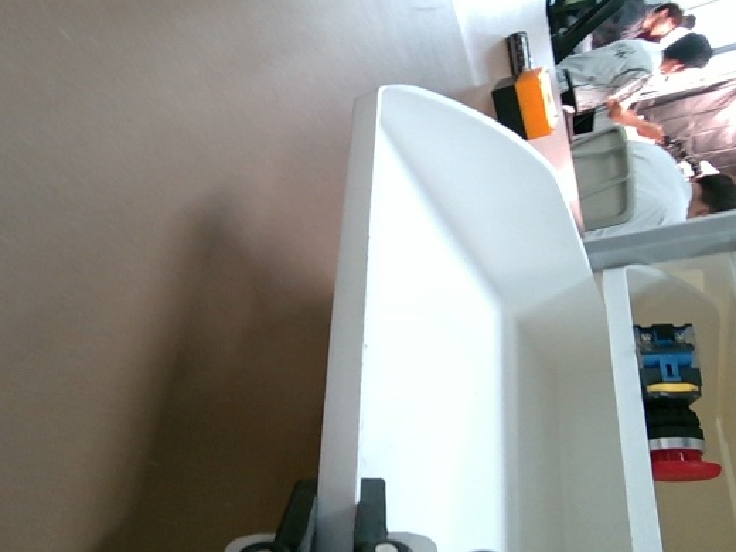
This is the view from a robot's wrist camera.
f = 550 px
Is the spot at pixel (472, 179) less than 0.1 m from the camera?
a) Yes b) No
=> b
How far into the scene is the spot at pixel (416, 497), counting from the camera?
a) 0.208 m b) 0.096 m
=> a
In this image, which is closer: the spot at pixel (14, 10) or the thin white wall at (348, 384)?
a) the thin white wall at (348, 384) b) the spot at pixel (14, 10)
=> a
Going by depth from the camera, is the spot at pixel (296, 221) the nearer one relative to the spot at pixel (145, 384)?
a) Yes b) No
=> b
